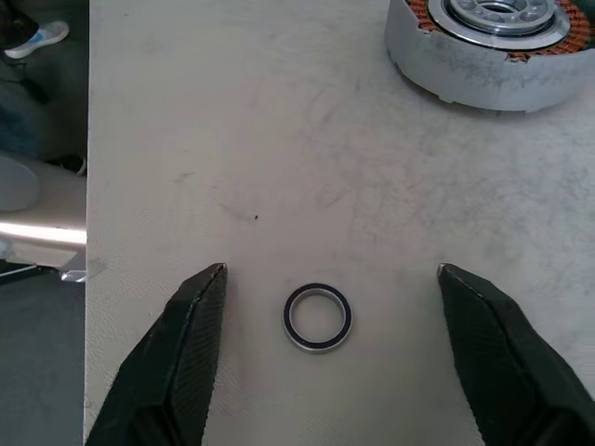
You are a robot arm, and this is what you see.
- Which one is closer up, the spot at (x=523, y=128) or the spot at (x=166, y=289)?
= spot at (x=166, y=289)
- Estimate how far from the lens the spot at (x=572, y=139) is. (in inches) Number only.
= 5.6
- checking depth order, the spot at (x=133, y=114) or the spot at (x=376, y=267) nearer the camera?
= spot at (x=376, y=267)
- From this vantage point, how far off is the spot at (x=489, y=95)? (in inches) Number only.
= 5.6
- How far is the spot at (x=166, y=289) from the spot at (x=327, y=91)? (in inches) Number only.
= 4.1
